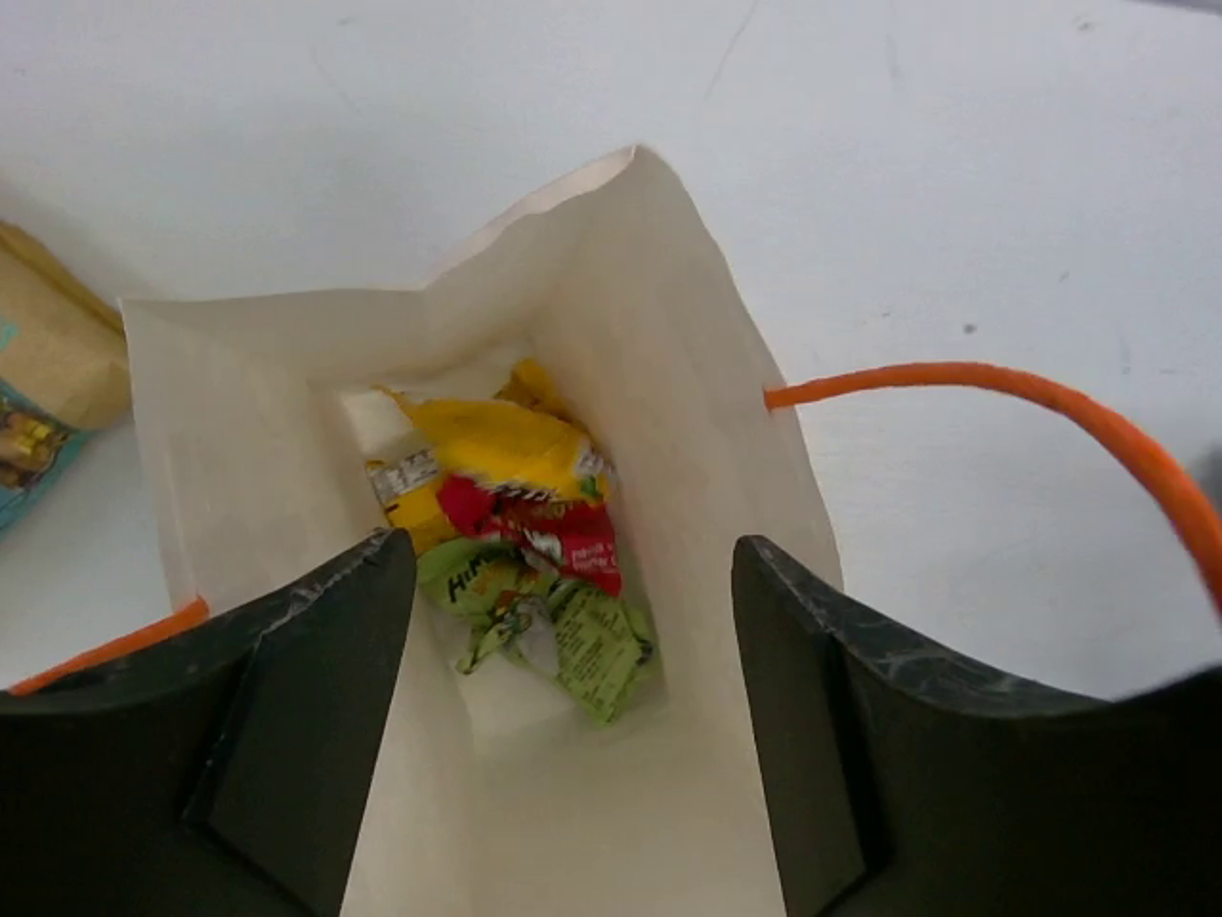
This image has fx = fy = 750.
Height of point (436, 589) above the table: 21 mm
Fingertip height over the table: 275 mm
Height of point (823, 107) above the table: 0 mm
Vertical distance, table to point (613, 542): 34 mm
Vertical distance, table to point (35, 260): 59 mm
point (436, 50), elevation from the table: 0 mm
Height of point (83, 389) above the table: 63 mm
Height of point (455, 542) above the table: 21 mm
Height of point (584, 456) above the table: 57 mm
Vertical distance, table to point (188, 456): 258 mm
